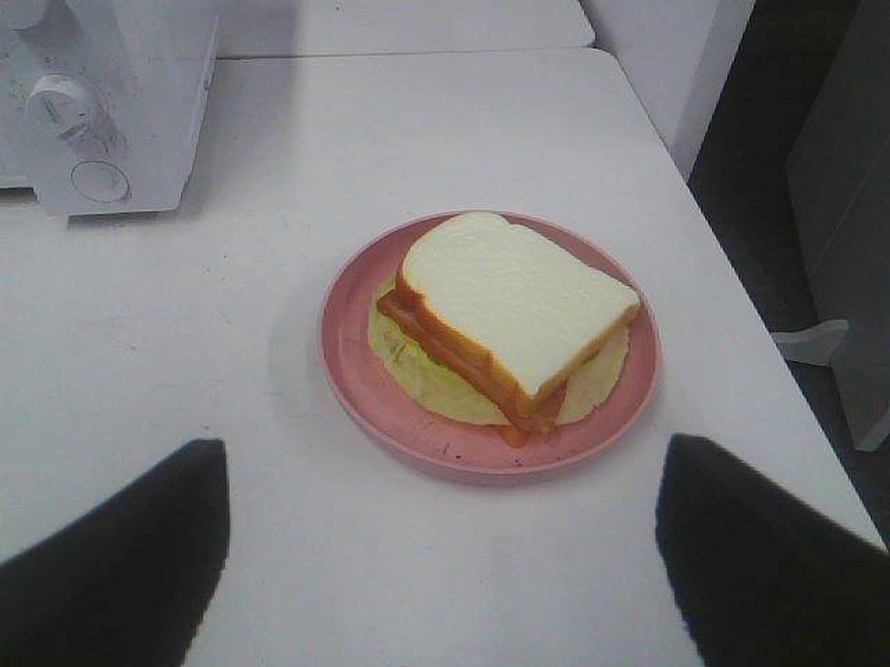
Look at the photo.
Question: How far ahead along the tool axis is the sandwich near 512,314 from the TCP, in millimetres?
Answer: 273 mm

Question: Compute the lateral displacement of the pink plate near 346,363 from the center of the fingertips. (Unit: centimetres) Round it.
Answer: 5 cm to the left

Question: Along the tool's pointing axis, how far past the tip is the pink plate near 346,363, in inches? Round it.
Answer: 11 in

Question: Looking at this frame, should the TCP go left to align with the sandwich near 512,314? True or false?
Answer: False

